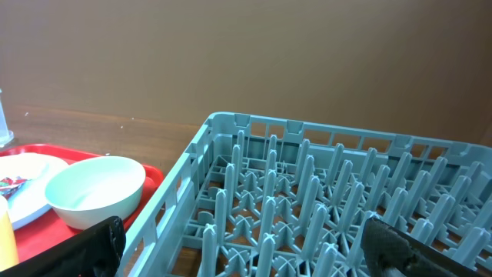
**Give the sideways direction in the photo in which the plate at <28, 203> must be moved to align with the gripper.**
Right.

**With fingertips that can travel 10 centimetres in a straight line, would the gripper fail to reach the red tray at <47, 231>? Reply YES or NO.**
YES.

